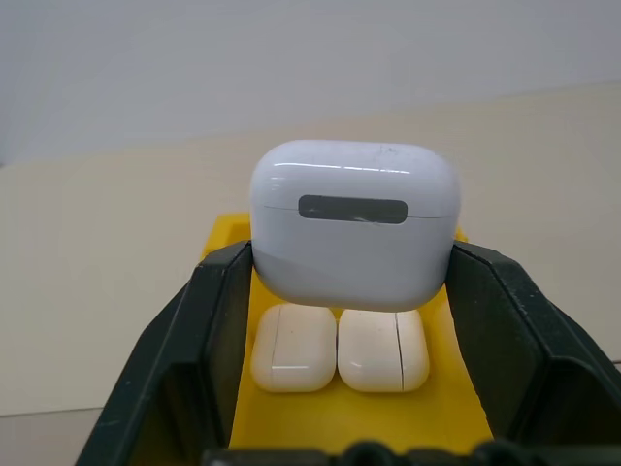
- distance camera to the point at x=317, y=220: 9 centimeters
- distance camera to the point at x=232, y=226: 19 centimeters
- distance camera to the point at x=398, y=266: 9 centimeters
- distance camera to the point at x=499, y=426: 7 centimeters
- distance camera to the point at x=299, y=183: 8 centimeters
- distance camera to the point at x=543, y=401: 6 centimeters
